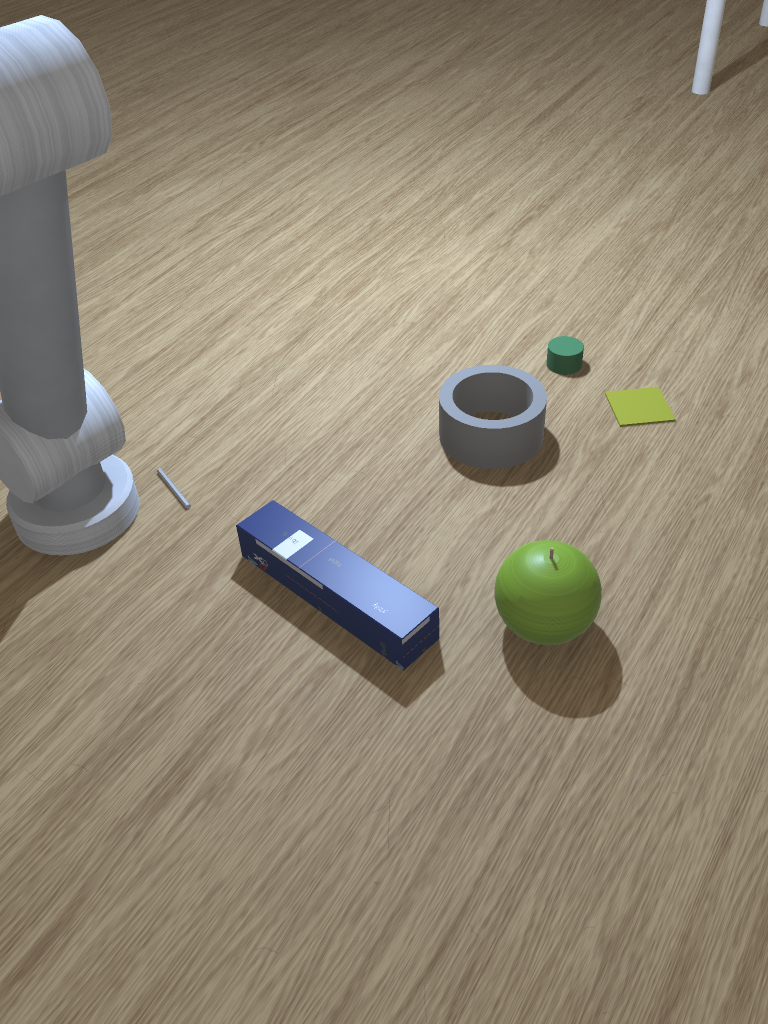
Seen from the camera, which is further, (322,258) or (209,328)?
(322,258)

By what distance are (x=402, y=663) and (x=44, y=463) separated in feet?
1.080

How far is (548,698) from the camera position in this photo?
0.714m

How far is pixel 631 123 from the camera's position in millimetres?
1493

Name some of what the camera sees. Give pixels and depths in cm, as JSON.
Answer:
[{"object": "cylinder", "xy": [565, 355], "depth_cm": 99.7}]

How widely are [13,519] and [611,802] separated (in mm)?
544

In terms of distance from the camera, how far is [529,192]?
4.371 ft

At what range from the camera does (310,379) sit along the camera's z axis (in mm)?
1027

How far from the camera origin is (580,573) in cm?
71.1

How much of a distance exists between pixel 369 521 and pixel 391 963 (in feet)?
1.267

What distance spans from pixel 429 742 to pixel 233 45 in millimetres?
1603

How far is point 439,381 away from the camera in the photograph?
1015 mm

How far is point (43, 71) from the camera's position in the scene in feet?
1.810

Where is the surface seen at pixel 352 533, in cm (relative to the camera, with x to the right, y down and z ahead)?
(-2.8, 1.9, 85.2)

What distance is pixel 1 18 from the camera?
2050 mm

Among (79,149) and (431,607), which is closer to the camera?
(79,149)

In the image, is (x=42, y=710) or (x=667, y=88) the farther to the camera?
(x=667, y=88)

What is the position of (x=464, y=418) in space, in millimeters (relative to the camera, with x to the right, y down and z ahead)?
(74, -86, 888)
